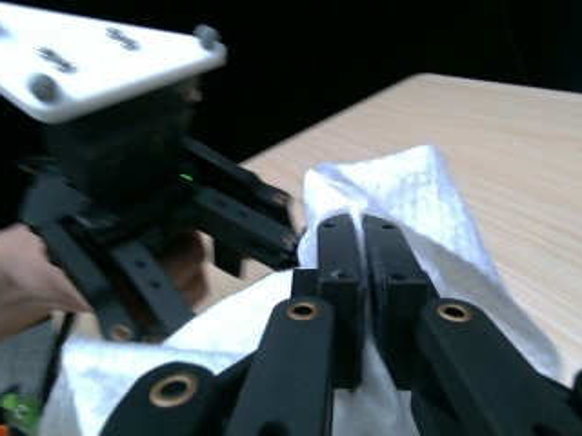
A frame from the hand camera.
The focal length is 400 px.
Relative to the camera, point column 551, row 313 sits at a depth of 23.5 cm.
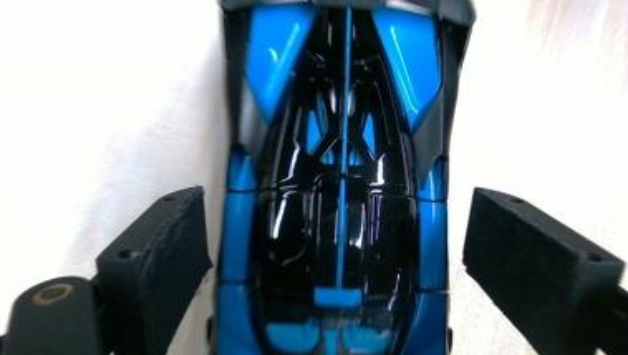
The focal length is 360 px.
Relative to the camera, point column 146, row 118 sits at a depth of 12.2 cm.
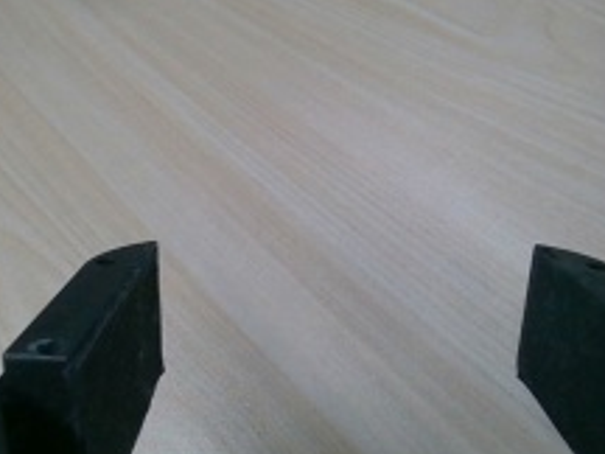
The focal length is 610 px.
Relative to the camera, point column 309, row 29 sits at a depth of 22.0 cm.
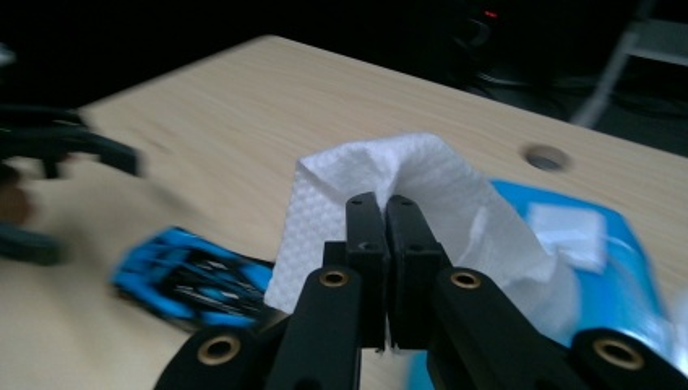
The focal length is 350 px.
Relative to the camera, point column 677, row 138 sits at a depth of 150.4 cm.
